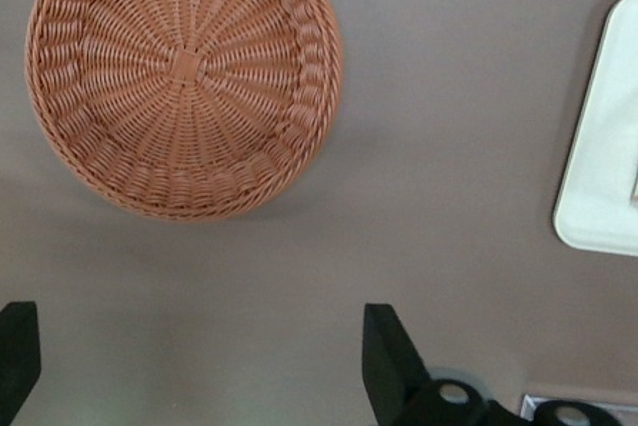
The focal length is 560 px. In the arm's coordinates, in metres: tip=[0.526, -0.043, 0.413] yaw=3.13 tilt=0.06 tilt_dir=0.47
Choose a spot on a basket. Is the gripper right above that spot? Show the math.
Basket: pixel (183, 42)
Where the gripper would land: (253, 109)
Offset right in the picture ~ -0.068 m
Offset up in the picture ~ 0.068 m
Picture right, in the arm's axes = (cos(yaw), sin(yaw)) = (cos(3.13), sin(3.13)) = (-1.000, 0.012)
Picture up, in the arm's axes = (-sin(yaw), cos(yaw)) = (-0.012, -1.000)
Move = offset right * picture right + offset up * picture up = -0.068 * (-1.000, 0.012) + 0.068 * (-0.012, -1.000) = (0.067, -0.069) m
New position = tip + move = (0.526, -0.043) + (0.067, -0.069) = (0.593, -0.112) m
Length of the move = sqrt(0.067**2 + (-0.069)**2) = 0.096 m
Lined up (within 0.02 m)? 0.096 >= 0.02, so no
